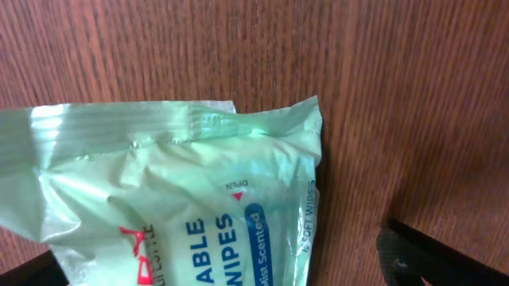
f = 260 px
how much do we translate the arm in the plane normal to the approach direction to target the teal packet near (161, 190)

Left: 1.8 centimeters; up: 4.1 centimeters

